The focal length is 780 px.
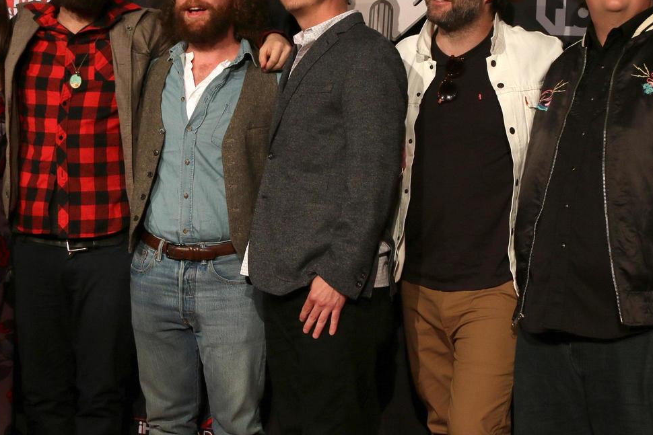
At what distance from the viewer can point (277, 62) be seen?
2.74m

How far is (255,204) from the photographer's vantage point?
2.64 m

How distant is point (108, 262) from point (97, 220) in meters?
0.16

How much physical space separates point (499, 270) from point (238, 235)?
2.89 ft

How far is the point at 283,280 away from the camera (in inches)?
94.5

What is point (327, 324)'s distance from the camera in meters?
2.41

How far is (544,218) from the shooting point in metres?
2.43

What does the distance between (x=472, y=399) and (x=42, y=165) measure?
1738 millimetres

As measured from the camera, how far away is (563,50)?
2782mm

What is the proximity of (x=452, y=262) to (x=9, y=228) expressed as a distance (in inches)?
65.6

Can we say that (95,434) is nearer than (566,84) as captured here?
No

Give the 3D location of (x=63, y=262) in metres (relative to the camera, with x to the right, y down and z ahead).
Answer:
(-0.98, 0.17, 2.88)

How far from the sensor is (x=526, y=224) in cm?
248

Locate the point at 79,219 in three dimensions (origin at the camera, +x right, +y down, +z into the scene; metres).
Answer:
(-0.91, 0.01, 2.84)

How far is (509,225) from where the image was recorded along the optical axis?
260 centimetres

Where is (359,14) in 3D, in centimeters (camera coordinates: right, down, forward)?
(11, -67, 252)

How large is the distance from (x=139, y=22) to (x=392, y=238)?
1.31 m

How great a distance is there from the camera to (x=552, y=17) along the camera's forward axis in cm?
318

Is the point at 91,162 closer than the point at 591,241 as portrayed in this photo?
No

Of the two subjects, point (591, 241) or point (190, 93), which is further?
point (190, 93)

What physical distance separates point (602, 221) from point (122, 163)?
1687mm
